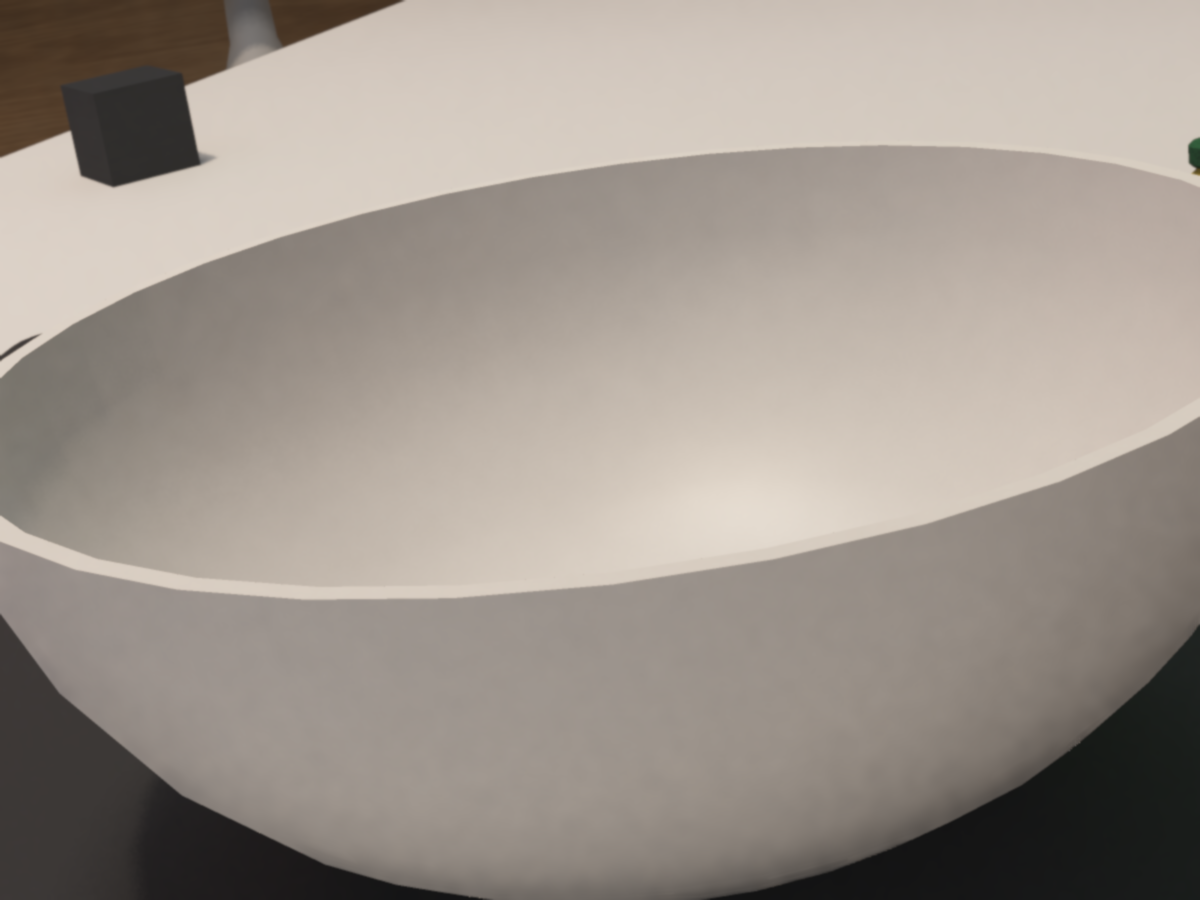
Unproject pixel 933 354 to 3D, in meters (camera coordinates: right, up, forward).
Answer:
(0.056, 0.016, 0.370)

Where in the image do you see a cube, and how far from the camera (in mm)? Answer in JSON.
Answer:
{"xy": [131, 125], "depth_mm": 757}

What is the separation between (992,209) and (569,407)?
8.0 cm

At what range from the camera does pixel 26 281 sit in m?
0.650

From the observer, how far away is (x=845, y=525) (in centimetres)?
36.7

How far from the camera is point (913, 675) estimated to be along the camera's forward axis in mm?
230

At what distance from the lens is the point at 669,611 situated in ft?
0.721

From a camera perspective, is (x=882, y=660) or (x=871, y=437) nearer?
(x=882, y=660)

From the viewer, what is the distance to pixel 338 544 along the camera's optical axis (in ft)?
1.193

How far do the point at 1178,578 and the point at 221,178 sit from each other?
54.6 cm

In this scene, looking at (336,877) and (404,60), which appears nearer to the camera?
(336,877)

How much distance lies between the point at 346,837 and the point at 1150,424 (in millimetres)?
143

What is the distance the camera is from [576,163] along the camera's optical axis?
696mm

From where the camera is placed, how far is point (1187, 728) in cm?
31.1

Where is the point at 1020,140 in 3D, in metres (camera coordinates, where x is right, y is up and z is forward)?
(0.122, 0.090, 0.644)

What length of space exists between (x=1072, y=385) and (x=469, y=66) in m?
0.567

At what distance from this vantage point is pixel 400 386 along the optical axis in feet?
1.251

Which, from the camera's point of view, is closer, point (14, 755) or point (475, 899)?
point (475, 899)
